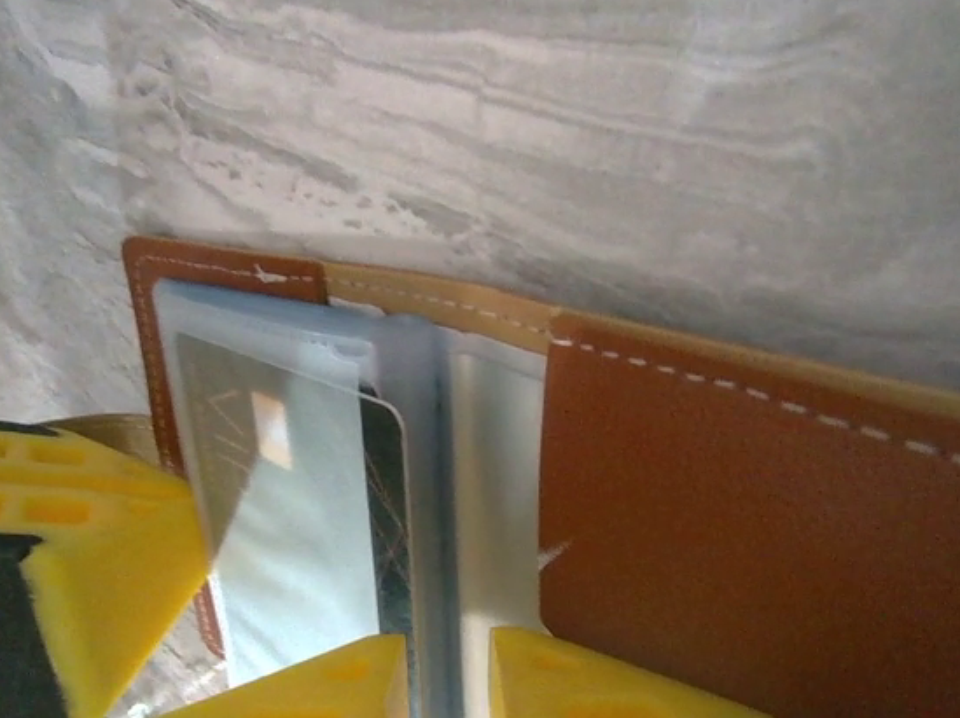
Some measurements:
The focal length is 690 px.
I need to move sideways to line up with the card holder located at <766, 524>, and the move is 2.9 centimetres to the right.
